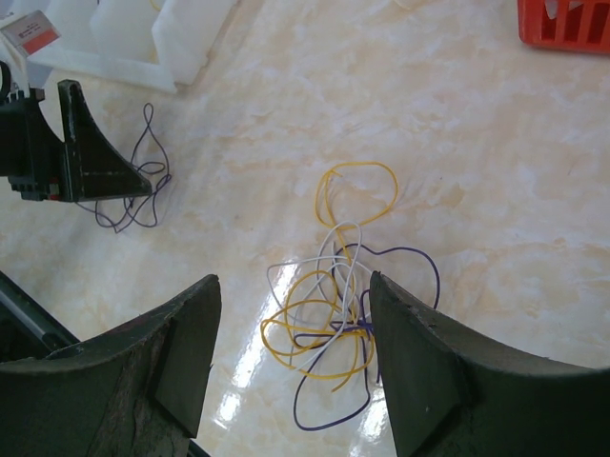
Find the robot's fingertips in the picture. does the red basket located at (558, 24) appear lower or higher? higher
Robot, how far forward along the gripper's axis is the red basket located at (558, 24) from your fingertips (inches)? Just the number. 7.8
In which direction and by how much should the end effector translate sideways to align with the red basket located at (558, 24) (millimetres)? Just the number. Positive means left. -182
